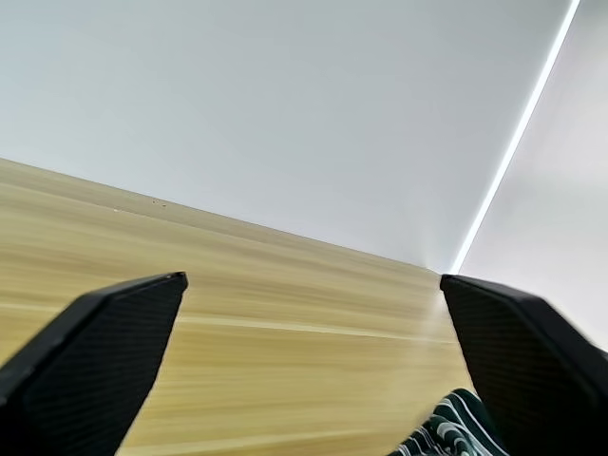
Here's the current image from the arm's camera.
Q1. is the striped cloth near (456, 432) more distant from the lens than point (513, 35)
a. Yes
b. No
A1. b

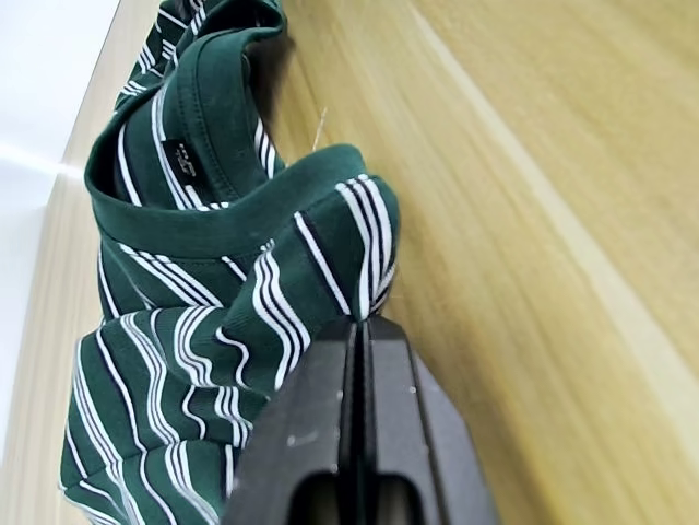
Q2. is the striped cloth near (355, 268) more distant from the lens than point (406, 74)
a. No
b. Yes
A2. a

